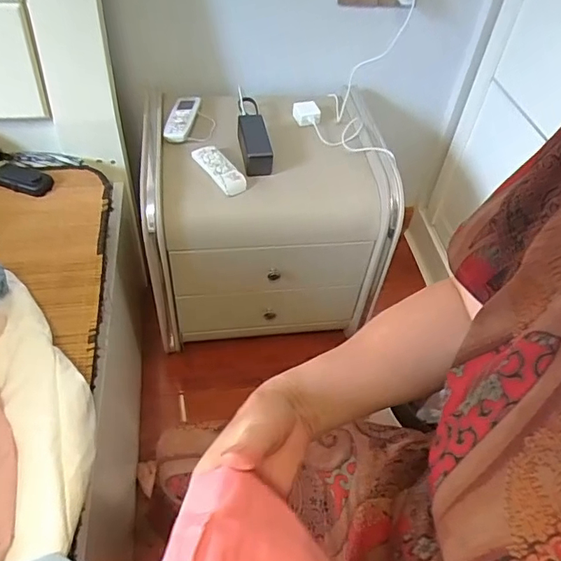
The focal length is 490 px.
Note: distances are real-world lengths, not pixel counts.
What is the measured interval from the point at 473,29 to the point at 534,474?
4.130 ft

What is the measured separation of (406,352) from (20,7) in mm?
883

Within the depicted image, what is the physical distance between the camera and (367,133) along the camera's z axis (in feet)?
3.35

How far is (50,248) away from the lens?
83.0cm

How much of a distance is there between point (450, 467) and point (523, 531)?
5.0cm

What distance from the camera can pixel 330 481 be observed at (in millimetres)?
498

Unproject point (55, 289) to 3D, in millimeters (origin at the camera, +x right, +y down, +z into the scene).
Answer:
(-355, 15, 781)

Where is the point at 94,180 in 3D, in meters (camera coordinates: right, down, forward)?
(-0.363, -0.196, 0.967)

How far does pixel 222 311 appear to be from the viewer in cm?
108.2

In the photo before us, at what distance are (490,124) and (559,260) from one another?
1.07 m

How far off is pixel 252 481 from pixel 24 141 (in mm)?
929

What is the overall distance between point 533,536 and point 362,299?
89.6 cm

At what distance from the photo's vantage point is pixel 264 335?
1.20 metres

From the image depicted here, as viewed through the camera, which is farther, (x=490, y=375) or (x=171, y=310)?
(x=171, y=310)

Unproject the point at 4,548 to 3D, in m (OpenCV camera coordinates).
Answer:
(-0.279, 0.271, 0.500)

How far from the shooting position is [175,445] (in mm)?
575

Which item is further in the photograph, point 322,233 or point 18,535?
point 322,233

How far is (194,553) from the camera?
0.27 meters

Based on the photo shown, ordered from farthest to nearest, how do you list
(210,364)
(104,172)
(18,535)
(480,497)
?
(210,364), (104,172), (18,535), (480,497)

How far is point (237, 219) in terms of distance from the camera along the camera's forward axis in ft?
3.00

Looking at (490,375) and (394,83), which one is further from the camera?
(394,83)

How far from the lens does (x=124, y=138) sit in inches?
42.07

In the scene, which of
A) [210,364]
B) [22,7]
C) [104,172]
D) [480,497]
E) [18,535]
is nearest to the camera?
[480,497]
